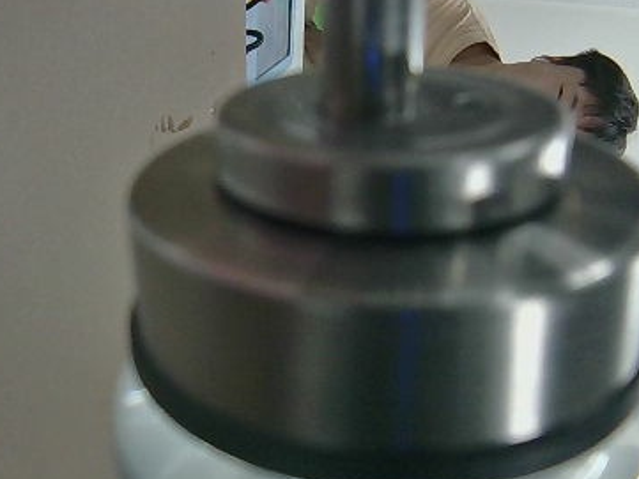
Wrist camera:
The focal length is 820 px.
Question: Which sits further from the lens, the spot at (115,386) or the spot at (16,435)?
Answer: The spot at (115,386)

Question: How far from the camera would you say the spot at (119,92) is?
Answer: Approximately 40.4 cm

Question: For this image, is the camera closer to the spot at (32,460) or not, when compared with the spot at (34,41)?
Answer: No

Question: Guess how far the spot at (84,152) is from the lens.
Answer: Approximately 37.5 cm

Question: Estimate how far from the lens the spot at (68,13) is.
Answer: Approximately 34.2 cm

